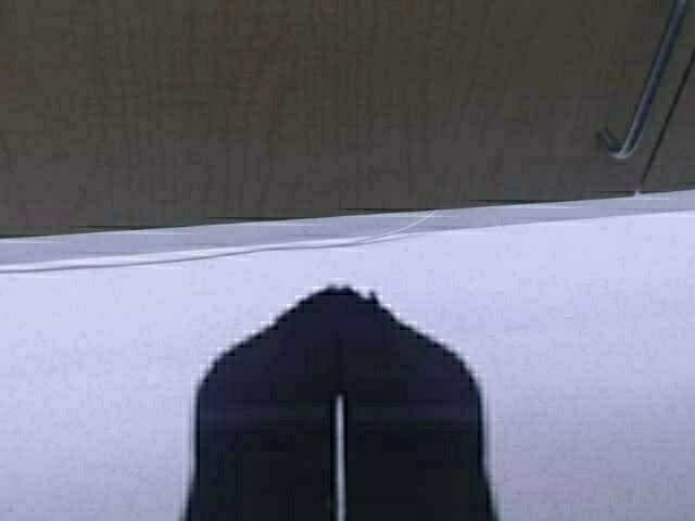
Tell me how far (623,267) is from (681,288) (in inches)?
2.50

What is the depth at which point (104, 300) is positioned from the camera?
2.447ft

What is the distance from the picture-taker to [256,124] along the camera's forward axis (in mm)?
357

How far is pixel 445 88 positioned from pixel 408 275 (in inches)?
17.35

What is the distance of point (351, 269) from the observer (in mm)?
792

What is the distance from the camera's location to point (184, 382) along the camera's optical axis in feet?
2.207

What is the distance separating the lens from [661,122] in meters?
0.389

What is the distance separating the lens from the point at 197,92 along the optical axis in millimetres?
341

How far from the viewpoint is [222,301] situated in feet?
2.463

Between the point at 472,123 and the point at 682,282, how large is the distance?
52.9 cm

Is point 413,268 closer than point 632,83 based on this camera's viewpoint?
No

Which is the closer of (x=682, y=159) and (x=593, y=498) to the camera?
(x=682, y=159)

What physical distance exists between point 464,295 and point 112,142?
489 millimetres

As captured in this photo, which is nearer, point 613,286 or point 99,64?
point 99,64

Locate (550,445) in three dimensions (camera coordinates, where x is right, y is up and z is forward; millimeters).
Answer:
(182, -148, 637)

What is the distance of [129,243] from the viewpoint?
0.762m

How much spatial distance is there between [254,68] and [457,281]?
1.597 ft

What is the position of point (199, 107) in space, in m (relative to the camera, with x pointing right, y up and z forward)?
(-0.070, 0.082, 0.346)

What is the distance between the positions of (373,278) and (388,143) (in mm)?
415

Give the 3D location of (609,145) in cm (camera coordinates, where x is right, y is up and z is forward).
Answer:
(14.5, 7.3, 39.4)

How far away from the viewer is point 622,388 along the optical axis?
0.685 meters
